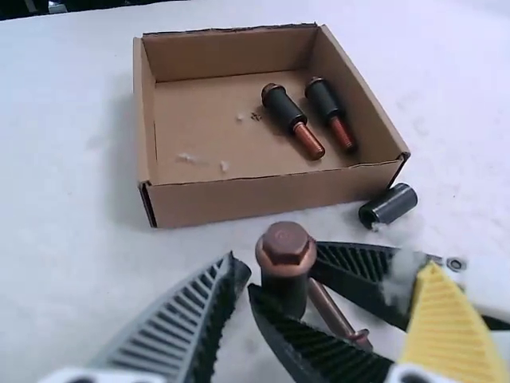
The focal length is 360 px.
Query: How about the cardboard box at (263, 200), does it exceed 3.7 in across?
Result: yes
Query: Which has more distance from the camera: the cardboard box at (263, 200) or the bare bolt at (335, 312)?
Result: the cardboard box
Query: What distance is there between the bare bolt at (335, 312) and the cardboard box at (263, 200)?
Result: approx. 2.9 in
